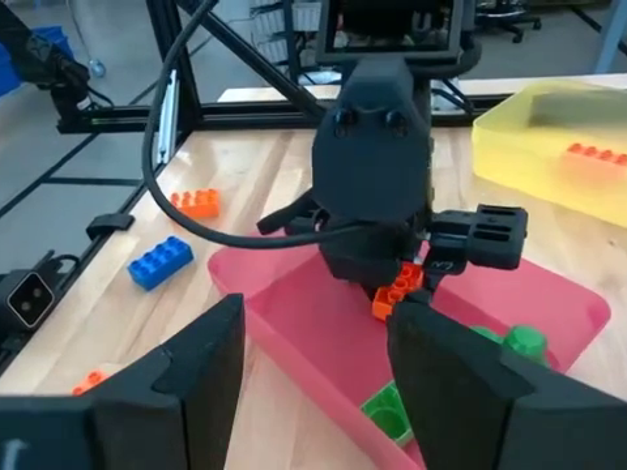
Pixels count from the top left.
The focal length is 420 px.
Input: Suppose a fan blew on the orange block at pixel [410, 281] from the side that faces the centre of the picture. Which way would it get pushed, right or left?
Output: right
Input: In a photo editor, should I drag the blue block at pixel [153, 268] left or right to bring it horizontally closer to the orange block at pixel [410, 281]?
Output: right
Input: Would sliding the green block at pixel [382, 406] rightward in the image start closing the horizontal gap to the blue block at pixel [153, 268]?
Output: no
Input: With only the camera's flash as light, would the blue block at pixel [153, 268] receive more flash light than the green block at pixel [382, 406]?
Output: no
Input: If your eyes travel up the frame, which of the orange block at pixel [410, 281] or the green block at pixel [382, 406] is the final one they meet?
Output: the orange block
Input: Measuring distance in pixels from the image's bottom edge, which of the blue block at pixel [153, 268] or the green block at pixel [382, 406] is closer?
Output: the green block
